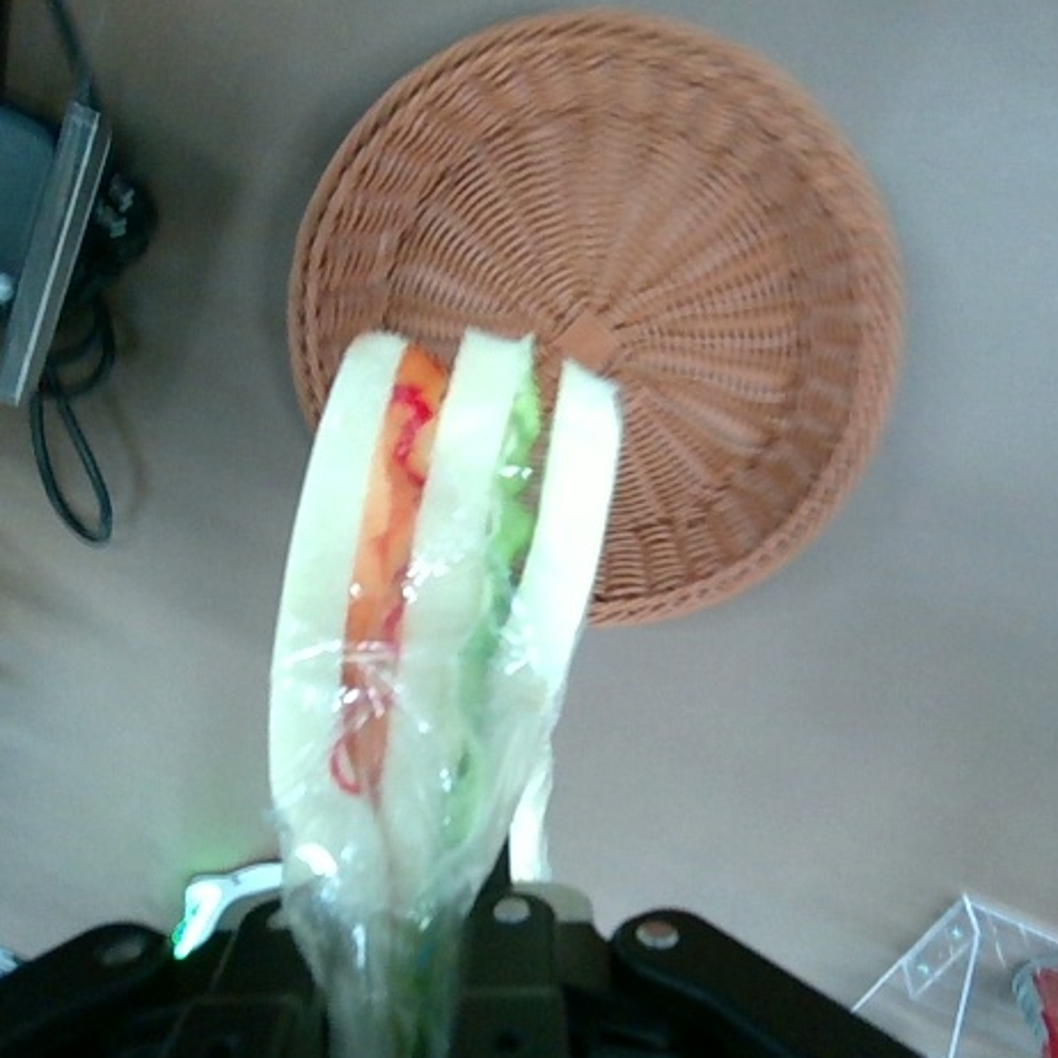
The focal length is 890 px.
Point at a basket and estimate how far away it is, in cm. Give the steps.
Position in the image: (692, 264)
Opposite edges: (360, 121), (863, 469)
Apparent size = √((863 − 360)² + (469 − 121)²) = 612 px
Physical size ≈ 28.6 cm
Depth = focal length × physical size / apparent size = 890 × 28.6 / 612 = 41.6 cm
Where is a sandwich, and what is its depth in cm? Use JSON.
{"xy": [445, 642], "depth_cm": 13.2}
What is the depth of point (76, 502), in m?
0.581
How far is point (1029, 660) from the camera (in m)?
0.521
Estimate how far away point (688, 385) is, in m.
0.473
